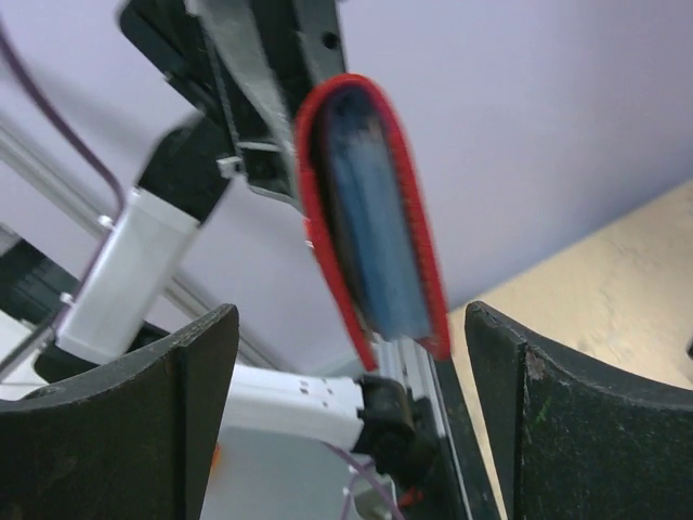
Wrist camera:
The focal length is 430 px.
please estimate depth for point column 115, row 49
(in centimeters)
about 54.5 cm
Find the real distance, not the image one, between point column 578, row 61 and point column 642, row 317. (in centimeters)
about 34.7 cm
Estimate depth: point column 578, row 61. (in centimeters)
about 56.7 cm
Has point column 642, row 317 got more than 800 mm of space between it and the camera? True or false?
false
